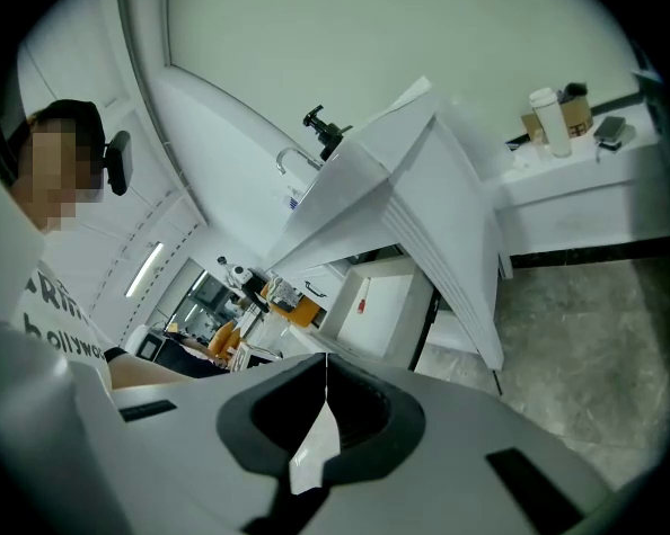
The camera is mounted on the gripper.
[request] distance from camera to the point at (442, 321)? Use centimetres.
[reply] 39.1 centimetres.
[request] distance from camera to the point at (358, 330)? Use centimetres.
[reply] 42.1 centimetres.
[request] distance from camera to the point at (272, 148)? Use centimetres.
[reply] 84.5 centimetres.
[request] distance from camera to the point at (414, 157)? Use centimetres.
[reply] 20.6 centimetres.
[request] distance from camera to the point at (372, 140)? Use centimetres.
[reply] 11.5 centimetres.
[request] distance from camera to the point at (197, 290)? Use centimetres.
[reply] 358.0 centimetres.
[request] Estimate depth: the point at (213, 250). Use centimetres.
[reply] 367.4 centimetres.
